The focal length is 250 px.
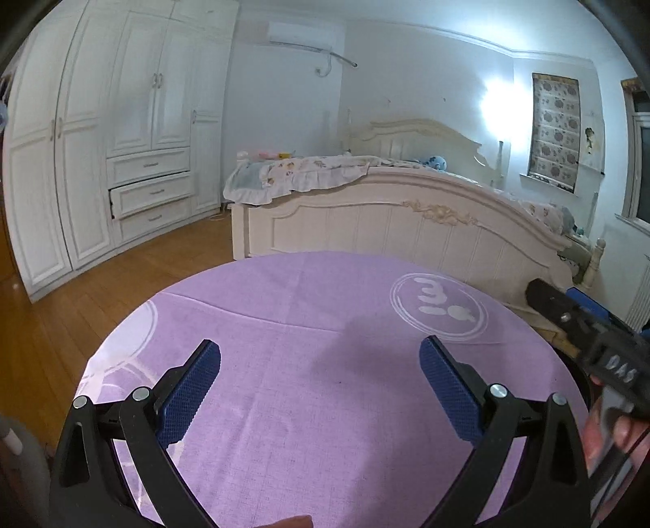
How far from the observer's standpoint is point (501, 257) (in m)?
0.883

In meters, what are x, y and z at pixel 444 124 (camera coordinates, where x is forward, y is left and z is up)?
(2.287, -1.462, 1.720)

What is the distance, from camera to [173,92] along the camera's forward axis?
1456 mm

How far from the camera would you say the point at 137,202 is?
5.034 ft

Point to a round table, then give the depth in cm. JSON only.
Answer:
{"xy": [325, 365], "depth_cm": 22.3}

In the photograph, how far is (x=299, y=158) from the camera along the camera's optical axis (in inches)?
38.33

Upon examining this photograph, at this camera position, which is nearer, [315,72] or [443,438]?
[443,438]

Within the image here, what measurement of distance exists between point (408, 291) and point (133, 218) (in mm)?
2061

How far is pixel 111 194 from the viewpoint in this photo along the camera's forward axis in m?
1.285

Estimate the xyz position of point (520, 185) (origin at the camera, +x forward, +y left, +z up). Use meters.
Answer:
(2.101, -2.369, 1.006)

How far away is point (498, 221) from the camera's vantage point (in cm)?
82.6

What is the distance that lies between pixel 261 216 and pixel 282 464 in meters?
1.159

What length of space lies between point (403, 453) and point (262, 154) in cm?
282.4

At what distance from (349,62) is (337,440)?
351.2 centimetres

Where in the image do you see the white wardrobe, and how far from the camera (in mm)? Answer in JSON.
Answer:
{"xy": [121, 162], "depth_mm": 1293}

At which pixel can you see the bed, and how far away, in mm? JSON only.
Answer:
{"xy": [406, 210], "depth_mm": 964}

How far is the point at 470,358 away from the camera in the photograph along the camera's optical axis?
234 mm

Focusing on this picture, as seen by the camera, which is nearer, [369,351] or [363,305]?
[369,351]

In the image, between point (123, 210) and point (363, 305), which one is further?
point (123, 210)

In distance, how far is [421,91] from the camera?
221.3 cm
